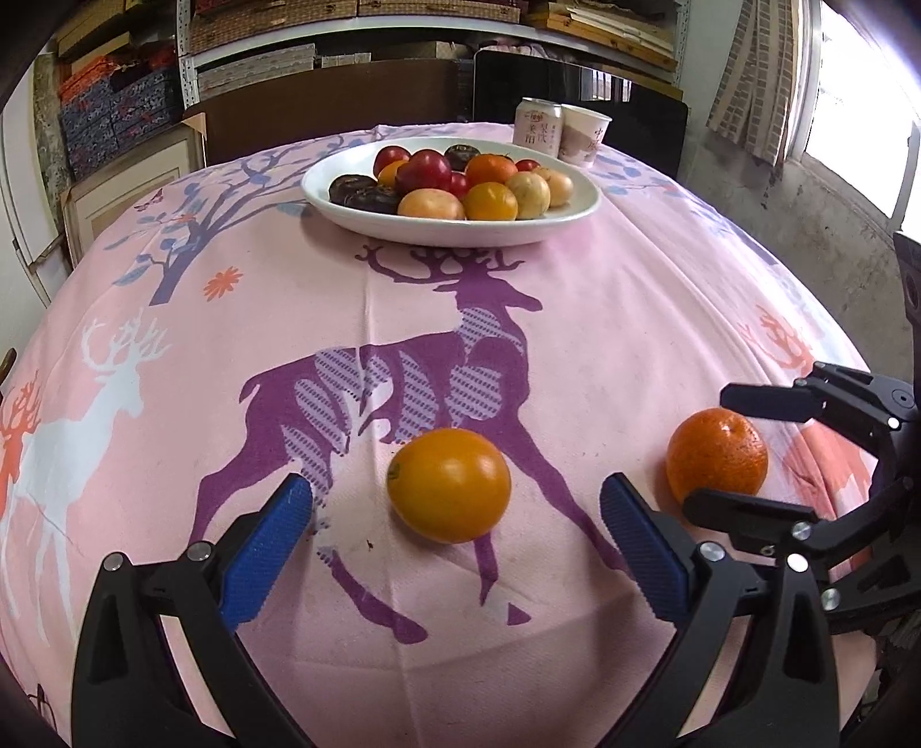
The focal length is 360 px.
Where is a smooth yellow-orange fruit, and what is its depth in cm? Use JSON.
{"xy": [448, 485], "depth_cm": 9.6}
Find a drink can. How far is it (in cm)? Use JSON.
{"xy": [537, 125], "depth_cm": 36.2}
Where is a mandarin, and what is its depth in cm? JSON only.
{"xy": [717, 455], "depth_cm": 10.3}
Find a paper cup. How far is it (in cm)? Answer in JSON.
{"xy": [583, 134], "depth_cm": 37.2}
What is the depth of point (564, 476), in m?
0.135
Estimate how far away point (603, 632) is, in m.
0.093
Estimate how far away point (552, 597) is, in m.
0.103
